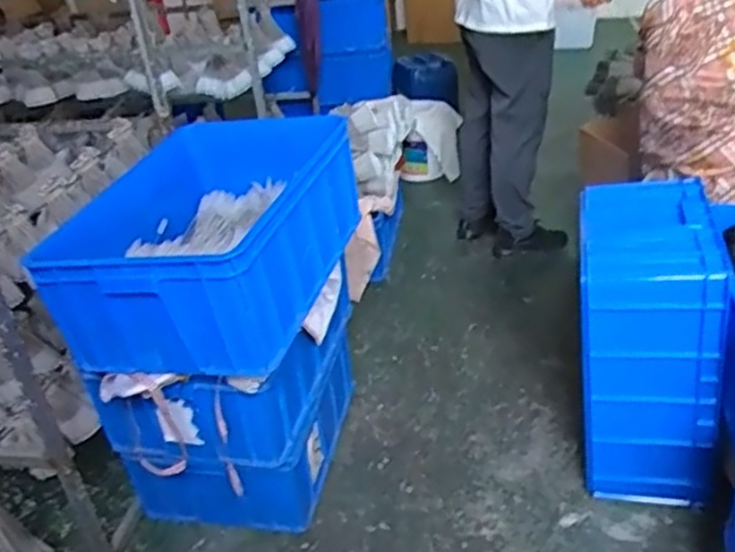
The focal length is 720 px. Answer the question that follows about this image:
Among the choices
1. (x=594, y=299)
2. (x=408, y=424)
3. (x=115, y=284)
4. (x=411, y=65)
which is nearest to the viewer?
(x=115, y=284)

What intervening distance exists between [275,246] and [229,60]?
4.163 feet

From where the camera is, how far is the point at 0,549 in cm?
129.5

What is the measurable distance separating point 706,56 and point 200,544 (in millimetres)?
1396

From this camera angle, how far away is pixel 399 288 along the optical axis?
87.23 inches

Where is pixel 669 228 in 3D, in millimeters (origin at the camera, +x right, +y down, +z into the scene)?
(546, -85, 1298)

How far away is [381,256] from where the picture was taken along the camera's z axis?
2.203 metres

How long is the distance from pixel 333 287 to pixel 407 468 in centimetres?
46.8

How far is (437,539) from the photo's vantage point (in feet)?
4.801

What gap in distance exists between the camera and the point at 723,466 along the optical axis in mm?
1320

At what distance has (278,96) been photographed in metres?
2.604

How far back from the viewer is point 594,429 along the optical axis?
140.2cm

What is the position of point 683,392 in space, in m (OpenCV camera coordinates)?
(0.578, 0.214, 1.312)

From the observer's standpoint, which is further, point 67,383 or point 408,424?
point 408,424

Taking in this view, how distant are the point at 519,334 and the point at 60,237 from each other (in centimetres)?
127.8

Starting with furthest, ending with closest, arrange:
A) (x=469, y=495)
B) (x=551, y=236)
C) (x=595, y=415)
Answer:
(x=551, y=236) > (x=469, y=495) > (x=595, y=415)

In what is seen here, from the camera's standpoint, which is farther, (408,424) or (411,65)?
(411,65)

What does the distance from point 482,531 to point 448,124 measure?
5.300 ft

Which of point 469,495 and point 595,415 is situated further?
point 469,495

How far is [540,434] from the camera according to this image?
65.93 inches

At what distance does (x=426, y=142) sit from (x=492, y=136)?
635 mm

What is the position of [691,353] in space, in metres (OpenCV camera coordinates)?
(0.573, 0.137, 1.268)

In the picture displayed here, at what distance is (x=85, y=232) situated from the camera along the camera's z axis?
3.973 ft
